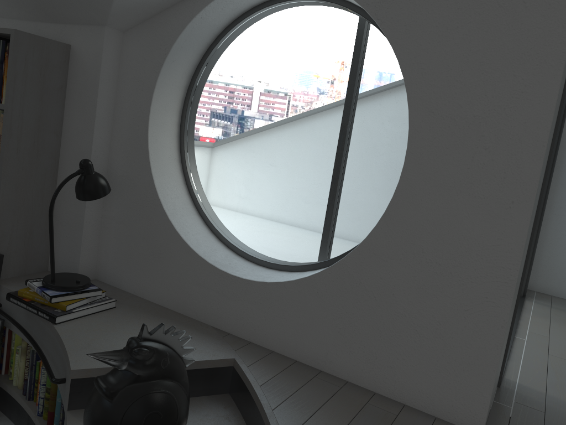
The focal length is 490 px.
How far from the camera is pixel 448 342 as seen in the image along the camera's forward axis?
1.98 metres

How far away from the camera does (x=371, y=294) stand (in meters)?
2.13

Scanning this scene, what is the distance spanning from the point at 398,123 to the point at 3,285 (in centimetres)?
3776

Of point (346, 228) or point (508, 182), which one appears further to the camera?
point (346, 228)

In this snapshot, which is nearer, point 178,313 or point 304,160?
point 178,313

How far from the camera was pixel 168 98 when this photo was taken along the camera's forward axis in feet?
9.28

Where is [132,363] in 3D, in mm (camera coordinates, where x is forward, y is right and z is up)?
(1482, -456, -502)

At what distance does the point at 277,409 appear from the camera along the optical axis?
1879 millimetres

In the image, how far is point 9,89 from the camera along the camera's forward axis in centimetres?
258

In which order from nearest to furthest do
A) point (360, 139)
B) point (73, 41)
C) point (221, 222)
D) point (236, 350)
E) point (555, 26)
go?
1. point (555, 26)
2. point (236, 350)
3. point (73, 41)
4. point (221, 222)
5. point (360, 139)

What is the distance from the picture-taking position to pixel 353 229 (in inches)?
1541

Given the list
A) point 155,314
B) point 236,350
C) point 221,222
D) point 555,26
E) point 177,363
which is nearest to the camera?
point 177,363

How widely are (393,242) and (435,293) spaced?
0.87 ft

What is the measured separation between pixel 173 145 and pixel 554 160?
3159mm

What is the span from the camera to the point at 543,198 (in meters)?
4.06

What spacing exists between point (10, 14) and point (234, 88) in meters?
30.3

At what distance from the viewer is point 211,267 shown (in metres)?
2.56

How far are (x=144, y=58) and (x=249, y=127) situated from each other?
101ft

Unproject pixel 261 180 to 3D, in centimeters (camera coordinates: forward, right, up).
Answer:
(2293, -102, 80)

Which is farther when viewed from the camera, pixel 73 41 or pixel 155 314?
pixel 73 41

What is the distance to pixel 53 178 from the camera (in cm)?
292

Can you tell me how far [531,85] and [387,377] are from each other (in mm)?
1309

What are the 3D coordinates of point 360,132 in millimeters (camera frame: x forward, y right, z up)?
(39054, 6146, 5195)
